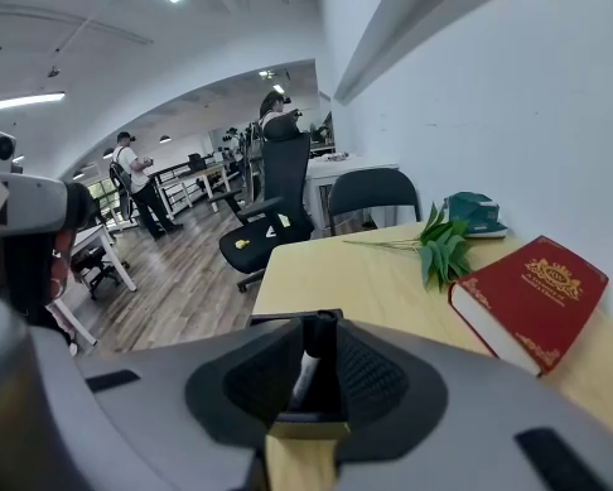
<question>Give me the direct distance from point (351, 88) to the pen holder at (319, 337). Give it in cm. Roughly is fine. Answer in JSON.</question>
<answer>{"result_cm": 241}</answer>
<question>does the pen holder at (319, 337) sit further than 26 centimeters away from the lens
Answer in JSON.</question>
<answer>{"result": false}</answer>
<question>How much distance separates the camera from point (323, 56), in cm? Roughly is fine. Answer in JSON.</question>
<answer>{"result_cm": 201}</answer>
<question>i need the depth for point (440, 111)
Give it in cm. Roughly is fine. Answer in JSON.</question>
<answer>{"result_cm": 50}</answer>
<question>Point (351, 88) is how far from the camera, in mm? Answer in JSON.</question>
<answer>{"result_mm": 1669}</answer>
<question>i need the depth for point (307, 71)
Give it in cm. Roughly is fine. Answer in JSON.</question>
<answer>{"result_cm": 307}</answer>
